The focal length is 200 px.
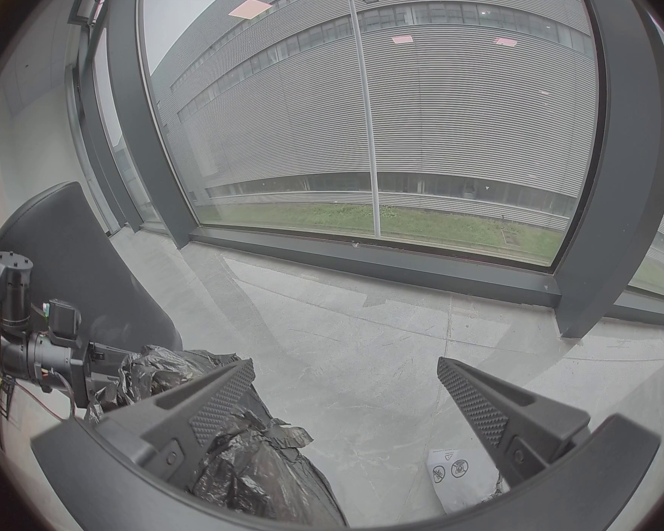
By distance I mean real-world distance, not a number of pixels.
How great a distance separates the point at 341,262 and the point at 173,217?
0.899 meters

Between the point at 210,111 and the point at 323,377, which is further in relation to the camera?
the point at 210,111

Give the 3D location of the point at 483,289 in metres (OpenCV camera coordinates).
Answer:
(0.328, 0.053, 0.356)

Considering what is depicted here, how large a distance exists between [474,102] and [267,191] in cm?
58.6

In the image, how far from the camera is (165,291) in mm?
616

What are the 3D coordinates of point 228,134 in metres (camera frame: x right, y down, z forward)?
(-0.329, -0.408, 0.508)

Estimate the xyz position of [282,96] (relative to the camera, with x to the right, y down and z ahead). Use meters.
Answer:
(-0.122, -0.402, 0.375)

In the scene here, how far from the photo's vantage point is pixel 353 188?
1.503ft

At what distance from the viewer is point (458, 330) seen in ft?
1.085

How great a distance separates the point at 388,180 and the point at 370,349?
1.163 feet

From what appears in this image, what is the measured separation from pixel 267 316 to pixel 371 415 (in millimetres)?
311

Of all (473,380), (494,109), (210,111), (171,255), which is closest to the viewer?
(473,380)

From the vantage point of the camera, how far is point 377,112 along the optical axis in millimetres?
324

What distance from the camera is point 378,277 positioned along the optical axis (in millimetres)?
477

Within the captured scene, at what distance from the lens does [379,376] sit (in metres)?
0.304

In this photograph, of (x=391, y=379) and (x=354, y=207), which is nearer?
(x=391, y=379)

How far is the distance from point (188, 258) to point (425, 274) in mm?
940

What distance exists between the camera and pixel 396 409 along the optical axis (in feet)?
0.837

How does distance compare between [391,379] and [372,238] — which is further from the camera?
[372,238]

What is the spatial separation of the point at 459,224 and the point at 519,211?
0.456ft

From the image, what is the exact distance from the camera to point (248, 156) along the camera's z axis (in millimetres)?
533

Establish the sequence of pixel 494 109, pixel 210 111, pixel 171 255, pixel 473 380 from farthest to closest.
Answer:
pixel 171 255, pixel 210 111, pixel 494 109, pixel 473 380

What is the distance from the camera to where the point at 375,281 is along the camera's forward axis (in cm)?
47.8
